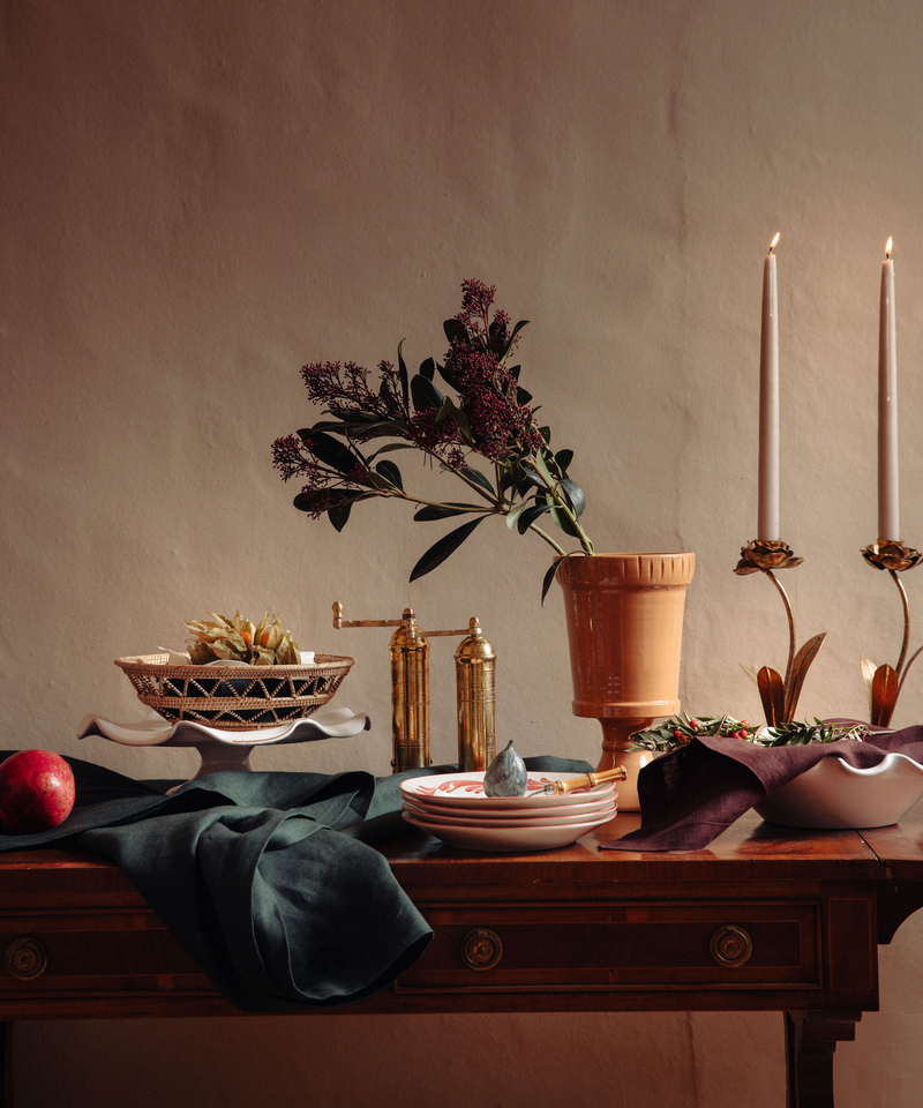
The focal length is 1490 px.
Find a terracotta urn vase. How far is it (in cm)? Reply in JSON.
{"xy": [625, 646], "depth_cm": 150.6}
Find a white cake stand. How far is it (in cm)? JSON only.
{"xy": [225, 740], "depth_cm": 148.8}
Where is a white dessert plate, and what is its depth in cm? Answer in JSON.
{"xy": [477, 795], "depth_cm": 140.8}
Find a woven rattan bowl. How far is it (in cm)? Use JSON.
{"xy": [235, 689], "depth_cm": 150.9}
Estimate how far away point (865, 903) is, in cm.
131.2
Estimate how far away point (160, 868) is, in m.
1.280
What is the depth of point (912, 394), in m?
1.793
